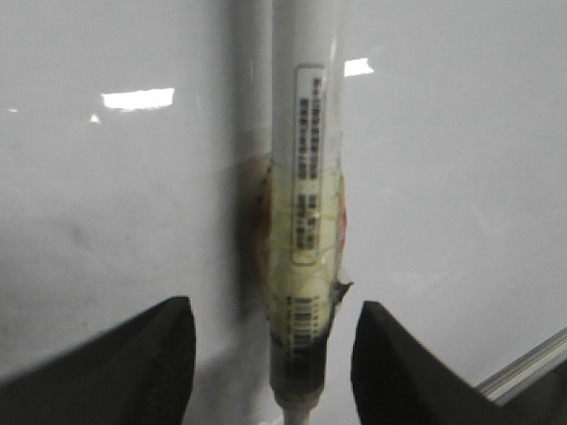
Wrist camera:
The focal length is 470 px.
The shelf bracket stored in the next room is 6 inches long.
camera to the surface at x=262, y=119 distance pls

About 11.3 centimetres from the camera.

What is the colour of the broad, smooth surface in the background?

The surface is pale grey.

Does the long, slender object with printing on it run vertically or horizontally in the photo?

Roughly vertically

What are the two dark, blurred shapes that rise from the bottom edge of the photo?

They are the fingers of the gripper.

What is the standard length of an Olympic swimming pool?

50 metres

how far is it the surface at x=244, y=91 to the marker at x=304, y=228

Roughly 3.6 centimetres in a straight line.

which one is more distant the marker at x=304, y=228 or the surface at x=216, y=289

The farther one is the surface at x=216, y=289.

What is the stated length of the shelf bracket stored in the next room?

The shelf bracket is stated to be 6 inches long.

